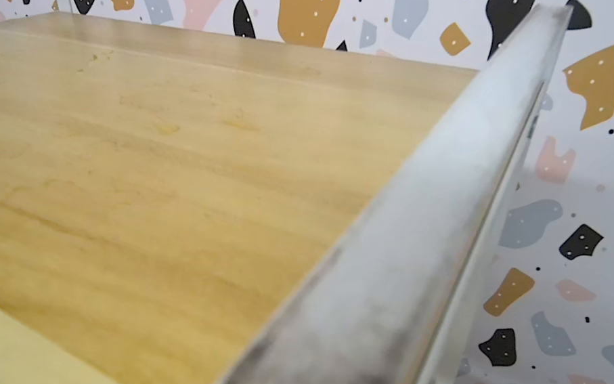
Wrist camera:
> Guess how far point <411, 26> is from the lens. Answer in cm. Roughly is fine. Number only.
37
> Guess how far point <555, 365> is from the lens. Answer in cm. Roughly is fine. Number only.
40
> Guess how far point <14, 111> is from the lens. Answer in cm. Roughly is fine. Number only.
15
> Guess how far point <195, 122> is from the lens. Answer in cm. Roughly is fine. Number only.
14
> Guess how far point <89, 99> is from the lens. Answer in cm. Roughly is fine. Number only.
16
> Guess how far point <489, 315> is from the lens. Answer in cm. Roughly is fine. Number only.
42
